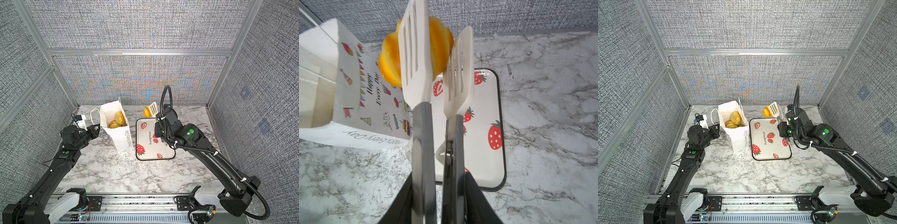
What's the distance between the spot at column 380, row 179 and the spot at column 406, row 167?
A) 56 millimetres
B) 94 millimetres
B) 94 millimetres
hey which is further back, the spot at column 406, row 167 or the spot at column 534, row 206
A) the spot at column 406, row 167
B) the spot at column 534, row 206
A) the spot at column 406, row 167
How far does the camera sit from the spot at column 453, row 28?
A) 534 millimetres
B) 1091 millimetres
C) 261 millimetres
A) 534 millimetres
the spot at column 355, row 75 further from lens than the spot at column 376, row 150
A) Yes
B) No
B) No
what depth is the spot at column 500, row 62 at
A) 464 millimetres
B) 754 millimetres
A) 464 millimetres
